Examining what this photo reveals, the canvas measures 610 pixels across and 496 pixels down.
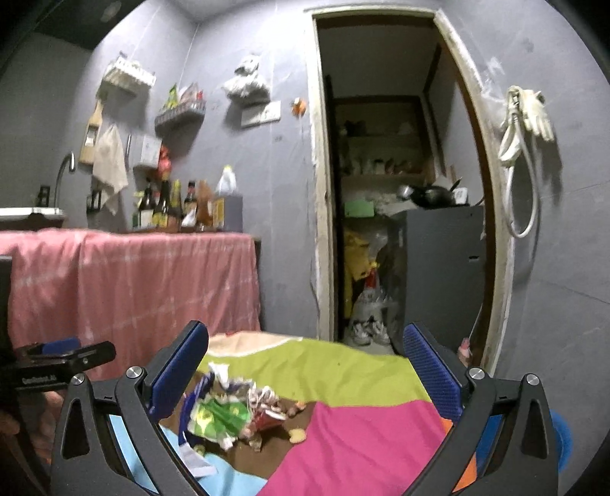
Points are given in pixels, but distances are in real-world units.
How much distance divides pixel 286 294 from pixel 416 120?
2.037 m

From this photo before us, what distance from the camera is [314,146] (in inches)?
31.10

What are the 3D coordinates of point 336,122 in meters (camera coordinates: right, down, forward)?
(0.298, -1.172, 1.843)

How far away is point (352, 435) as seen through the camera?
0.201m

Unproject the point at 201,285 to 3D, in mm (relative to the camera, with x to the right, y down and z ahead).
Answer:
(-235, 73, 505)

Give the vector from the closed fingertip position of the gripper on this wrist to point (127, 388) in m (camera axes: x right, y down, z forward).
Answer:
(-0.059, 0.008, -0.077)

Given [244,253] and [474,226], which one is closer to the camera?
[244,253]

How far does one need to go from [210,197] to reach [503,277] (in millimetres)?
1138

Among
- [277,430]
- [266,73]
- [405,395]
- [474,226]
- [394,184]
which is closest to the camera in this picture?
[277,430]

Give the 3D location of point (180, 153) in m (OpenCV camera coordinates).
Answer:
(-0.580, -0.479, 0.931)

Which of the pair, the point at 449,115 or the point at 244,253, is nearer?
the point at 244,253

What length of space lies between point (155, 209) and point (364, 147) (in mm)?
1835

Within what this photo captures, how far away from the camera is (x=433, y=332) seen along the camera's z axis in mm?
1045

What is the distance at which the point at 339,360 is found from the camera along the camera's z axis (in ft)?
1.270

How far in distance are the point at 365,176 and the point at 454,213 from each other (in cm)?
109.2

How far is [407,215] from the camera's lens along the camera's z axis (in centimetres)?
104.2

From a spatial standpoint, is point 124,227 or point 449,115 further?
point 449,115

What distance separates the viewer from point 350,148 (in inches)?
77.41

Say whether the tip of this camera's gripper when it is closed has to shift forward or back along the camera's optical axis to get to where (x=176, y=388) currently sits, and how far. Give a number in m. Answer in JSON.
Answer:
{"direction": "back", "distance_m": 0.059}

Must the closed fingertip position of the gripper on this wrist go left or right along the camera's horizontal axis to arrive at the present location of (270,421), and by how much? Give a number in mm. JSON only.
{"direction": "left", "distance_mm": 36}

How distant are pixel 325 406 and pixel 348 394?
41 millimetres

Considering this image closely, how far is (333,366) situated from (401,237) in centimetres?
96.5

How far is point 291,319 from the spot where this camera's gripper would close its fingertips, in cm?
74.7

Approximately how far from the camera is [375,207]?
1.864m

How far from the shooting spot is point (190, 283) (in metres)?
0.469

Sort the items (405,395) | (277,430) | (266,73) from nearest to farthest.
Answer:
1. (277,430)
2. (405,395)
3. (266,73)

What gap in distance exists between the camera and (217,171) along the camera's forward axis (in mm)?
884
